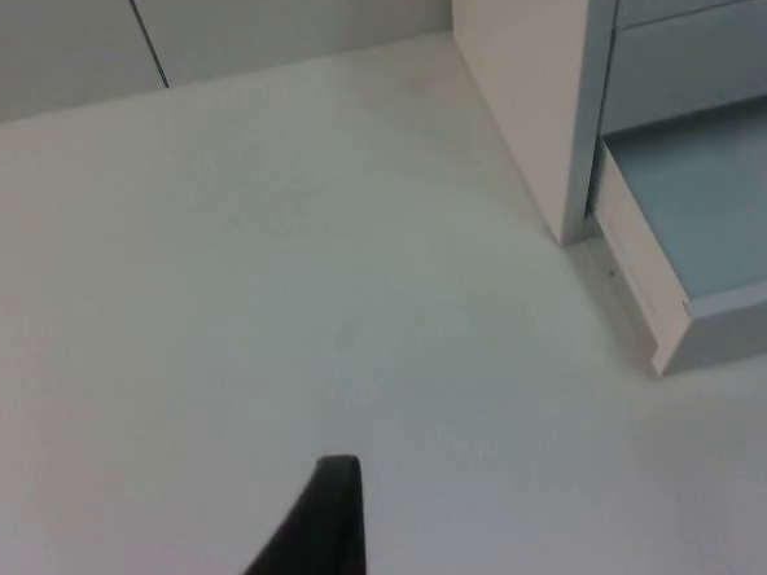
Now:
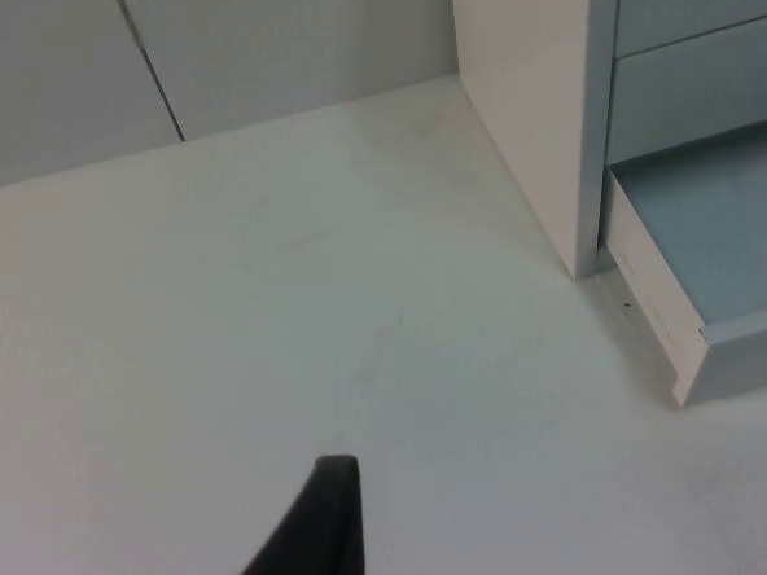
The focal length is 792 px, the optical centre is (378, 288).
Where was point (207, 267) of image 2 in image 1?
[193, 221]
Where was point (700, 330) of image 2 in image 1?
[683, 303]
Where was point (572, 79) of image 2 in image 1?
[570, 47]
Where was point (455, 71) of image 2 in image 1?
[449, 29]
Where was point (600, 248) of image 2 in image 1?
[588, 216]
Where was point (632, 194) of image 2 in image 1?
[624, 165]
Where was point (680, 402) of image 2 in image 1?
[659, 372]
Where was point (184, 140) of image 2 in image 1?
[169, 87]
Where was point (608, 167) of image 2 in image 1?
[601, 137]
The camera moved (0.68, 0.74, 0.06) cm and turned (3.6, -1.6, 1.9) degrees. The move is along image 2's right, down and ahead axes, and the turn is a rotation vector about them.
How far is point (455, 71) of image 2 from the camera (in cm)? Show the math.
Match in image 1: (449, 29)
Lens distortion: small
Corrected for the turn = (449, 29) rotated by (-3.6, 1.6, -1.9) degrees = (462, 80)
Disparity in y = 80 - 71 = 9 px, too small to triangulate
Depth ≈ 73.3 cm
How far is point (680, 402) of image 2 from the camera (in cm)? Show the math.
Match in image 1: (659, 372)
Lens distortion: small
Corrected for the turn = (659, 372) rotated by (-3.6, 1.6, -1.9) degrees = (690, 414)
Disparity in y = 414 - 402 = 12 px
Pixels from centre = 414 - 288 = 126 px
Depth = (focal length · move down - pixels from centre · move ahead) / disparity = (792 · 0.74 - 126 · 0.06) / 12 = (586.08 - 7.56) / 12 = 578.52 / 12 = 48.2 cm
